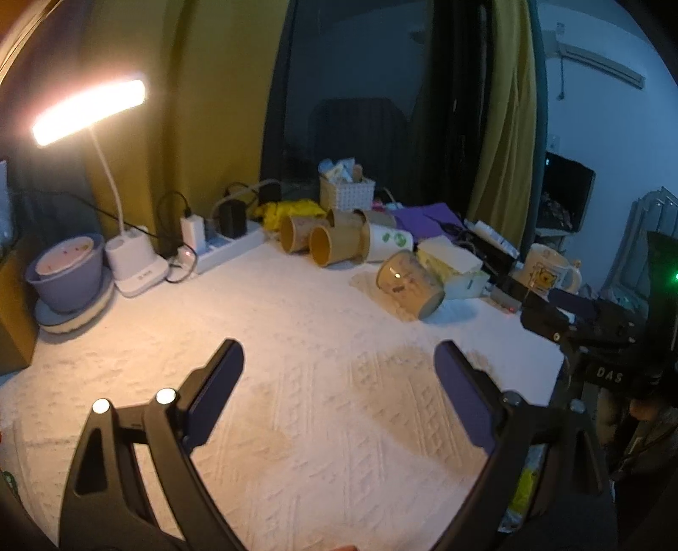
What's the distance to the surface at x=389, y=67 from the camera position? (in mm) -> 653 mm
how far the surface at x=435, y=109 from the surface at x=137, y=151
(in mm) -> 1116 mm
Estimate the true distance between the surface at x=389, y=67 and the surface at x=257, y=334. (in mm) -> 891 mm
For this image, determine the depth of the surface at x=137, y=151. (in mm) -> 282 mm
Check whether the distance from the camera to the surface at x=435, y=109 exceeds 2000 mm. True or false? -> False
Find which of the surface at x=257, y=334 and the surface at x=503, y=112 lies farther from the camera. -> The surface at x=503, y=112
